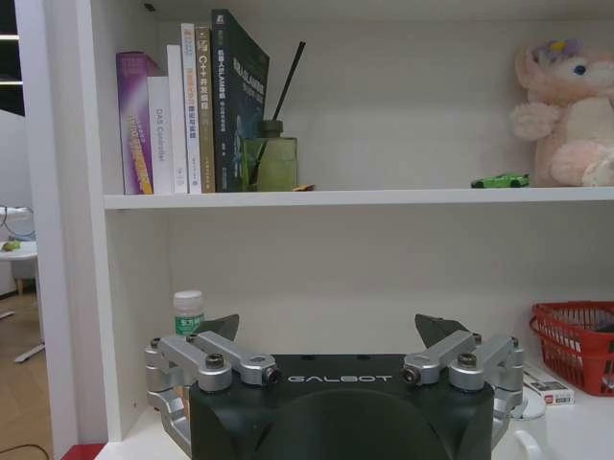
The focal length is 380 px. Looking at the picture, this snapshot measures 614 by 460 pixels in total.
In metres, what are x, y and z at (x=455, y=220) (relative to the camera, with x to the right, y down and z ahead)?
(0.287, -0.028, 0.740)

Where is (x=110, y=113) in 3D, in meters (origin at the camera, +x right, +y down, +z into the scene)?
(-0.269, -0.166, 0.510)

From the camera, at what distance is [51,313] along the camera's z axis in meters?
0.721

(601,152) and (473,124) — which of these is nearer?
(601,152)

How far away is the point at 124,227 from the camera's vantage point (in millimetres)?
545

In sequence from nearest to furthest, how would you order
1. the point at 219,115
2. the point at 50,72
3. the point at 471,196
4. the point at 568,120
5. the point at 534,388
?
the point at 471,196, the point at 219,115, the point at 534,388, the point at 568,120, the point at 50,72

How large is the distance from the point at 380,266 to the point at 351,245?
71mm

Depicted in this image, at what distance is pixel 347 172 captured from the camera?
72.6 centimetres

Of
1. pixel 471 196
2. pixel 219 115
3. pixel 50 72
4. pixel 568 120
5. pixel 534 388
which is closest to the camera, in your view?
pixel 471 196

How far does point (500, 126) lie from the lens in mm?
727

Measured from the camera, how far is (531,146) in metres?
0.729

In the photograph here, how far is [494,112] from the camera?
724mm

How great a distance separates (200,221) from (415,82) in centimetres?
48.8

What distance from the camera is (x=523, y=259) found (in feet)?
2.467

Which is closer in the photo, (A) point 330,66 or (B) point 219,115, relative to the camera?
(B) point 219,115

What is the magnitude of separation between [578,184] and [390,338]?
0.420 metres

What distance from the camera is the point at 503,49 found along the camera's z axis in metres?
0.711

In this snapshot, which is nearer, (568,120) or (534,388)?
(534,388)

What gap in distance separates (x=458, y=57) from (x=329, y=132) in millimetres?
281

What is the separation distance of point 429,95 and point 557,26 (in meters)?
0.271

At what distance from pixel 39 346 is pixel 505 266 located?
2.699 metres

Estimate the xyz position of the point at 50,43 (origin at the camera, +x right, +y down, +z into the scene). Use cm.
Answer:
(-47.7, -35.5, 69.3)

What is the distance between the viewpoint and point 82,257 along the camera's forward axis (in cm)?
73.5
